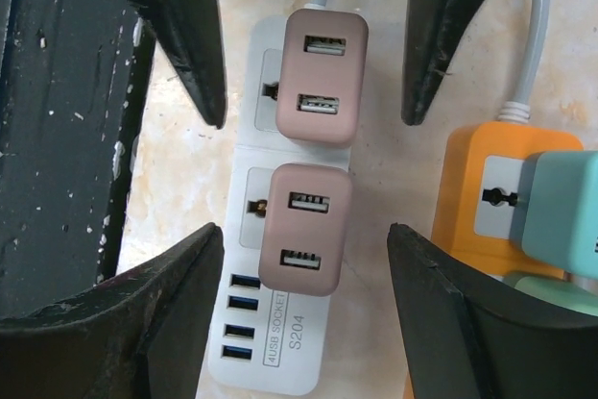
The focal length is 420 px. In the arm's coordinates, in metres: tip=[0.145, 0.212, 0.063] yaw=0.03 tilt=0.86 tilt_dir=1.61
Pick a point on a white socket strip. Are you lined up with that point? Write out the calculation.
White socket strip: at (268, 323)
Going straight down, the gripper lands at: (307, 234)
Error right in the picture ≈ -0.017 m
Error up in the picture ≈ -0.043 m
Picture right, in the arm's axes = (cos(yaw), sin(yaw)) = (cos(0.03), sin(0.03)) = (1.000, 0.030)
Picture up, in the arm's axes = (-sin(yaw), cos(yaw)) = (-0.030, 1.000)
Move = error right * picture right + error up * picture up = -0.017 * (1.000, 0.030) + (-0.043) * (-0.030, 1.000) = (-0.016, -0.044) m
Target = tip + move = (0.145, 0.212) + (-0.016, -0.044) = (0.129, 0.168) m
Length of the move = sqrt((-0.016)^2 + (-0.044)^2) = 0.047 m
Lined up (within 0.02 m)? 0.047 >= 0.02, so no
